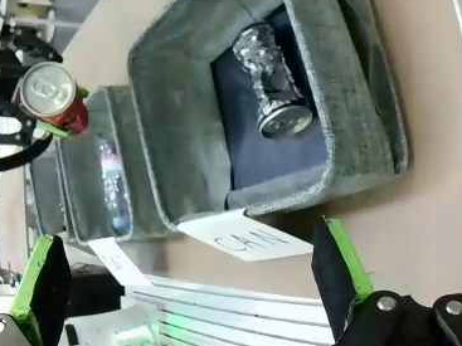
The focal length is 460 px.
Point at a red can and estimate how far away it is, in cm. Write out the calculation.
Location: (52, 97)
Endpoints: (22, 79), (86, 109)
Apparent span = √((86 - 22)² + (109 - 79)²) = 71 px
Physical span ≈ 6.9 cm
Distance from the camera = focal length · physical span / apparent span = 460 · 6.9 / 71 = 44.7 cm
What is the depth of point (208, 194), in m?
0.55
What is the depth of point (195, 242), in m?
0.61
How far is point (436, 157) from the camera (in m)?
0.30
